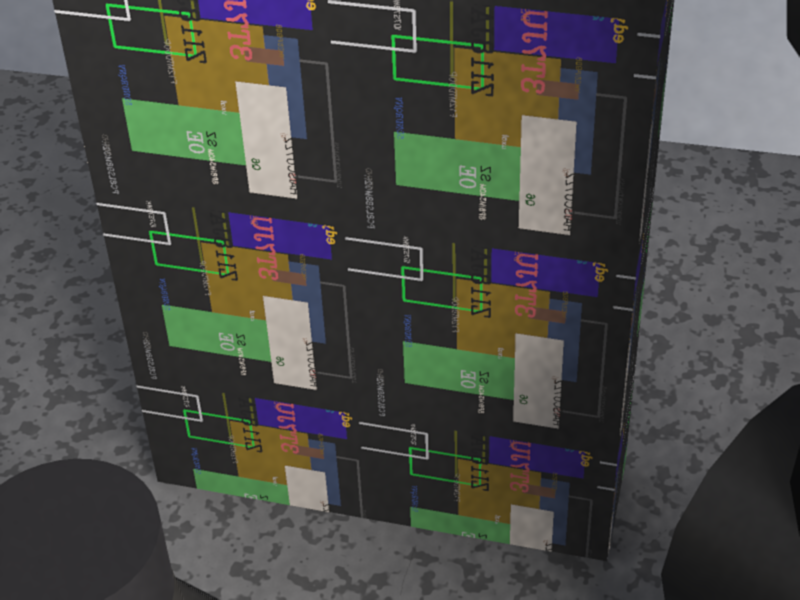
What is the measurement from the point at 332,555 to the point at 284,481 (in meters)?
0.037

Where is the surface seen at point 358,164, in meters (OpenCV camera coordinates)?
(-0.014, -0.045, 0.493)

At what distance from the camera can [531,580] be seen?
23.45 inches

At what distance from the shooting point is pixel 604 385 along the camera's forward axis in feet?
1.751

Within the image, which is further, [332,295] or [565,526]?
[565,526]

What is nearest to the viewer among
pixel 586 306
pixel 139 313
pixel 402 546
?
pixel 586 306

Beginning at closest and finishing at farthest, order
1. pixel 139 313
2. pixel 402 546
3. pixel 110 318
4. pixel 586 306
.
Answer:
pixel 586 306 → pixel 139 313 → pixel 402 546 → pixel 110 318

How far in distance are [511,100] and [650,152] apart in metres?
0.050

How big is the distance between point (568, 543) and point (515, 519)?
0.024m

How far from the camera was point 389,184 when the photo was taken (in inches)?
19.51

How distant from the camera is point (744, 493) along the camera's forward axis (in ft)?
1.290

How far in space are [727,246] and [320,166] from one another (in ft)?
1.020

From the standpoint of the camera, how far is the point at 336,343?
55.4cm

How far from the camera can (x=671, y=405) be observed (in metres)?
0.664

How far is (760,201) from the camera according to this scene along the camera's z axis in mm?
768

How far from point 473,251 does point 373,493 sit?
0.145 metres

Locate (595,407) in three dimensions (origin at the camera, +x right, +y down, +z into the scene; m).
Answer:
(0.072, 0.039, 0.542)

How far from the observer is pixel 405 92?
0.469 metres

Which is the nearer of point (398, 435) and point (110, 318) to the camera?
point (398, 435)

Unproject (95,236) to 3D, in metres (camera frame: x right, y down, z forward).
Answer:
(-0.157, -0.033, 0.765)

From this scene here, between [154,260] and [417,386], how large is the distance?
10.9 cm

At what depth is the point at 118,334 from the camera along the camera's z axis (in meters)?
0.710

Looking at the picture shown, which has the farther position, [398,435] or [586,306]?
[398,435]
